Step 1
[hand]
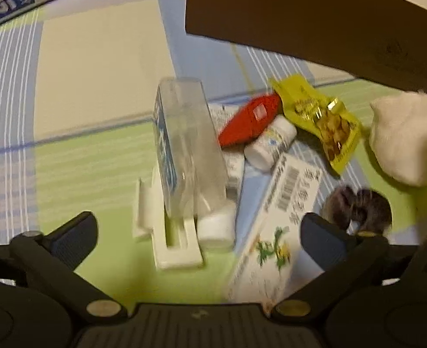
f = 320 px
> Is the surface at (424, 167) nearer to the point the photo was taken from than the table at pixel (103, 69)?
yes
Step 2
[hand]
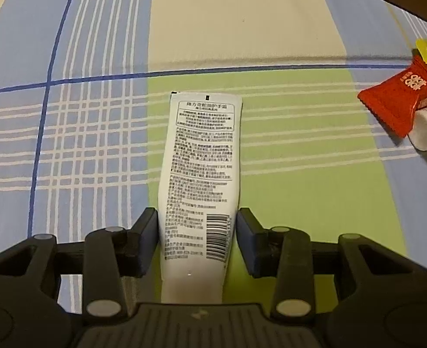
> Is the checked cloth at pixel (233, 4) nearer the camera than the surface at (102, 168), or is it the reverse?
the surface at (102, 168)
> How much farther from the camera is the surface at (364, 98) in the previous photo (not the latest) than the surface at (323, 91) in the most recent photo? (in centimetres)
12.5 cm
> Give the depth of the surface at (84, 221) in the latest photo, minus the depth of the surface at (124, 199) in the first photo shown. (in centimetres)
-8.7 cm
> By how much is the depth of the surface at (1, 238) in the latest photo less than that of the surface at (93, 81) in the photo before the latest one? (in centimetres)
13.5 cm
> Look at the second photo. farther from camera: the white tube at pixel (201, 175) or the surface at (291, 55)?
the surface at (291, 55)
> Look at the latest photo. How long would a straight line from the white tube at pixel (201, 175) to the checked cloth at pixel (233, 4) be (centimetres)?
roughly 14.7 cm
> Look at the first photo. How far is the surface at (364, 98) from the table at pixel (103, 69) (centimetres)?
roughly 28.8 cm
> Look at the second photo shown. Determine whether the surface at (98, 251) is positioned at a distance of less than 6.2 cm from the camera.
no
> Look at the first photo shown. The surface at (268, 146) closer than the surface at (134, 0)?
yes
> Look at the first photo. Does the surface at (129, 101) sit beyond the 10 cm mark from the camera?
yes
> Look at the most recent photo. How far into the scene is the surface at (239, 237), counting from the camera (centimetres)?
roughly 14.5 cm
